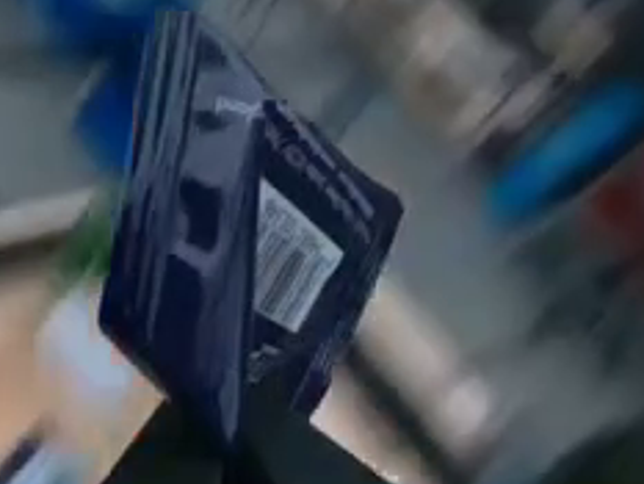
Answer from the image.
What depth would a depth sensor at the camera report for the surface at (601,333) (meters)? Just the number.

3.98

What depth would a depth sensor at the camera report for the surface at (81,128) (meters)? Just the number.

2.41

What depth would a depth sensor at the camera report for the surface at (449,482) (meters)? Just the number.

0.73

What depth would a depth sensor at the camera report for the surface at (95,460) (meters)? Just the number.

0.49

What depth would a depth sensor at the camera report for the surface at (537,322) (meters)? Just the number.

3.89

What depth would a depth sensor at the camera report for the surface at (598,192) (meters)? Just the number.

3.94

